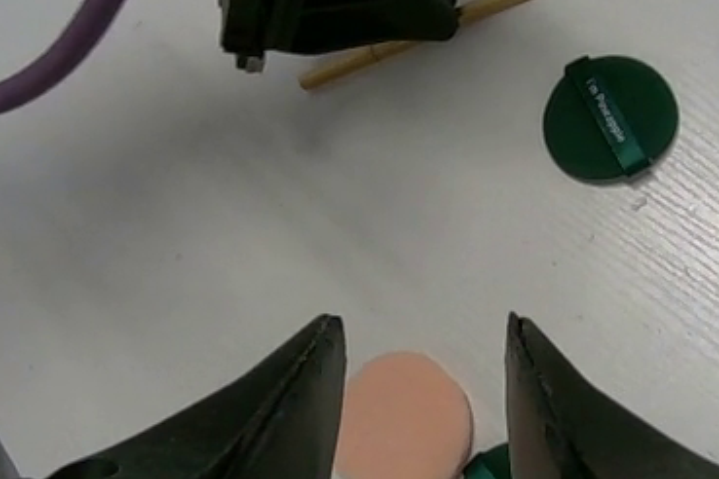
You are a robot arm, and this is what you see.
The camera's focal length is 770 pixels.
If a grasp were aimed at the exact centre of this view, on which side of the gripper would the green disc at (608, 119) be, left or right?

Right

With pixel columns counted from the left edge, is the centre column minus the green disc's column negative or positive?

Negative

